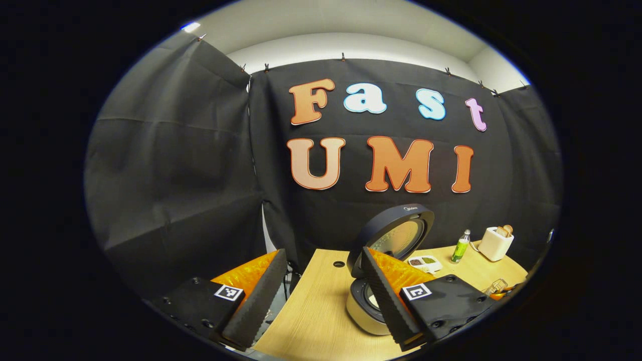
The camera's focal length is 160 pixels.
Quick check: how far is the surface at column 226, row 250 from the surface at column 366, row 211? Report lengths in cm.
Around 75.0 centimetres.
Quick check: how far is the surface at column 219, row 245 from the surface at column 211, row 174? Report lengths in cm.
Around 36.3 centimetres.
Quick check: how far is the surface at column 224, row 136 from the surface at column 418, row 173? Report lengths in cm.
Around 101.0 centimetres.
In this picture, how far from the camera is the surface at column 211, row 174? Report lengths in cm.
Around 58.0 centimetres.
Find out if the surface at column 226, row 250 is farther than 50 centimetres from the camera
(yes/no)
Yes.
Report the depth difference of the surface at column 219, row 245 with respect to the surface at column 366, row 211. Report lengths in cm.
Around -25.8 centimetres.
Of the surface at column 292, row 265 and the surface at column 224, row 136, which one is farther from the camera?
The surface at column 292, row 265.
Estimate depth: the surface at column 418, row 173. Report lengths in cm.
Around 72.1 centimetres.
